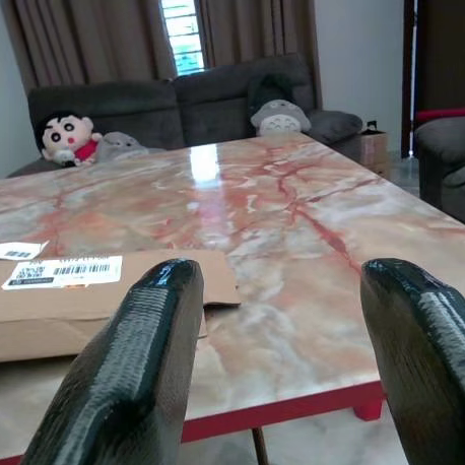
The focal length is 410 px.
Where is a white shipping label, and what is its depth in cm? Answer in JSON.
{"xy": [81, 271], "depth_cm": 37.5}
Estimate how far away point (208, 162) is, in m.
0.836
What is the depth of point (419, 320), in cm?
7.0
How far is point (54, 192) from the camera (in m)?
0.794
